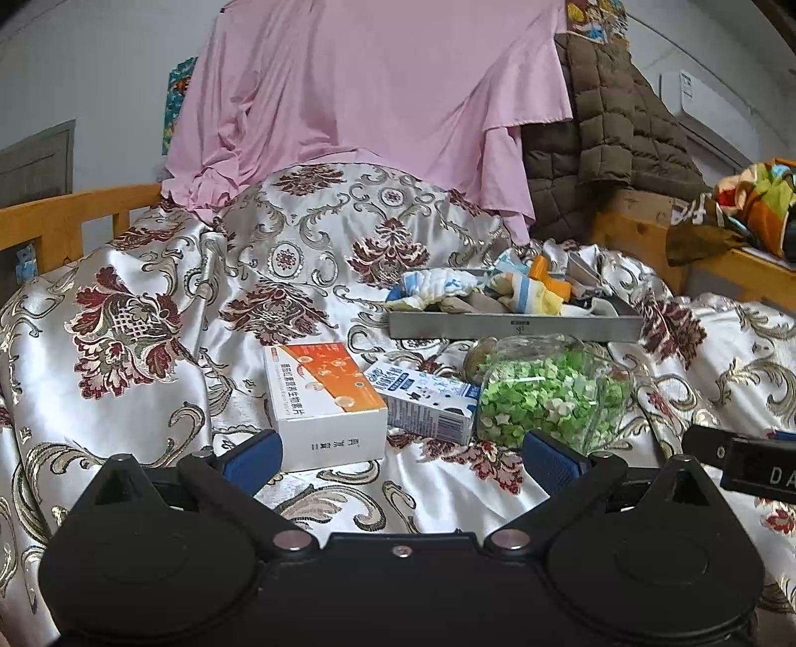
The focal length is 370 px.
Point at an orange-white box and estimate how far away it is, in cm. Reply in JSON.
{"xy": [324, 398], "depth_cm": 25.4}
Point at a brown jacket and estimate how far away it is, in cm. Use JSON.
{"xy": [607, 150], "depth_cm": 67.3}
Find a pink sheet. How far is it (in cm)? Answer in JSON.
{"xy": [373, 109], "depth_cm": 101.1}
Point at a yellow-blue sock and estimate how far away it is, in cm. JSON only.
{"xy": [527, 293], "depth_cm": 46.1}
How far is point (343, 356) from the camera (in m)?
0.324
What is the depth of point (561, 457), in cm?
10.3
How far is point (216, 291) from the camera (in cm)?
44.4
